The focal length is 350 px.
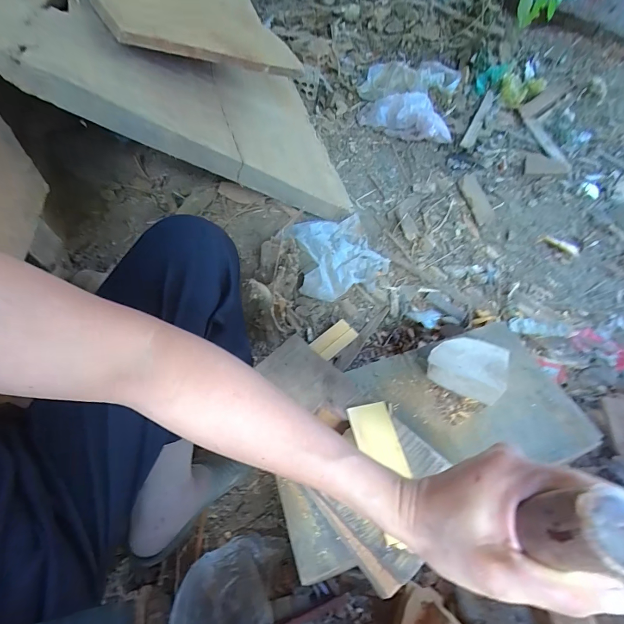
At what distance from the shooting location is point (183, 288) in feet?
1.287

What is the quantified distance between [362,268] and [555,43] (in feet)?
4.603

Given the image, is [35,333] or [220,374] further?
[220,374]

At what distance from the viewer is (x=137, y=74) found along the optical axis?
2.091ft

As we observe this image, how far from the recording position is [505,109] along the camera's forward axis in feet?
4.080

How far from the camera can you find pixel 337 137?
114.5 centimetres

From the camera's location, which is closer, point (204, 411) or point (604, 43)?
point (204, 411)

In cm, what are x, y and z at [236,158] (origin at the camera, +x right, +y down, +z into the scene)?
(-15.4, -31.3, 71.3)

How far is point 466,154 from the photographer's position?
3.475 ft

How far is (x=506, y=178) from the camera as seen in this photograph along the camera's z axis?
104.9 centimetres

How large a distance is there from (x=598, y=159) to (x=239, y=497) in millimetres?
1410

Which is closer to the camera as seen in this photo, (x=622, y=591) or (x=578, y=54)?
(x=622, y=591)

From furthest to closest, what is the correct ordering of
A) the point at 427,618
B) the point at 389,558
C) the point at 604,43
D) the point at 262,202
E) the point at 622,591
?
the point at 604,43, the point at 262,202, the point at 427,618, the point at 389,558, the point at 622,591

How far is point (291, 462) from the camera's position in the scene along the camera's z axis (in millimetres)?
239

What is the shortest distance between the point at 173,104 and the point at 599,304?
1.004m

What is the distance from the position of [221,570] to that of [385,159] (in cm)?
107.9

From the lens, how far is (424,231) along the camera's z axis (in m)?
0.912

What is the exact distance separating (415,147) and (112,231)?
3.014 feet

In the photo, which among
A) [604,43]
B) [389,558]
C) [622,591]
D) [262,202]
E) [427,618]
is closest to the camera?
[622,591]

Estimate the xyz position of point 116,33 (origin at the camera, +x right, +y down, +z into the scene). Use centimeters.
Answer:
(-34.2, -48.8, 61.3)

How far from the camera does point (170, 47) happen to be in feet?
2.097

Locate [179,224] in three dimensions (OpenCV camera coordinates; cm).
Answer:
(-15.4, -10.3, 40.9)

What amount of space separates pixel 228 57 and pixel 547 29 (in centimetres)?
147.4
